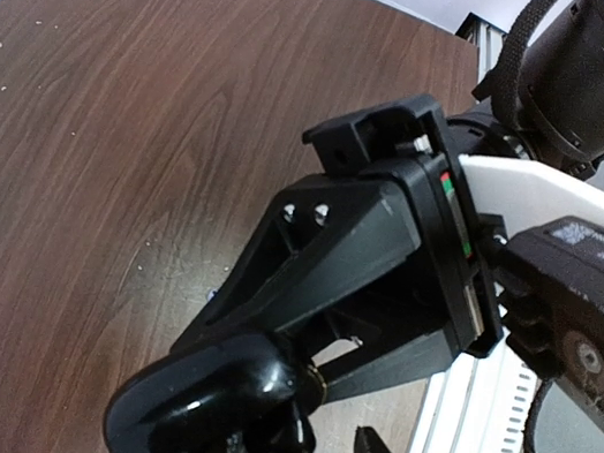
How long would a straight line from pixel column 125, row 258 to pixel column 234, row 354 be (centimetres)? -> about 26.6 cm
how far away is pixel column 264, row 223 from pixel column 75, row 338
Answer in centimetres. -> about 24.4 cm
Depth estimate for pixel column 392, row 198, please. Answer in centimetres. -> about 10.2 cm
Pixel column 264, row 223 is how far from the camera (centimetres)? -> about 14.2 cm
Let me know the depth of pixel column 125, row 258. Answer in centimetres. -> about 31.1 cm
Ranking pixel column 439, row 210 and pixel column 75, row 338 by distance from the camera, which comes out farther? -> pixel column 75, row 338
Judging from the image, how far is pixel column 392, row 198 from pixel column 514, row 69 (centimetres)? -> about 9.0 cm
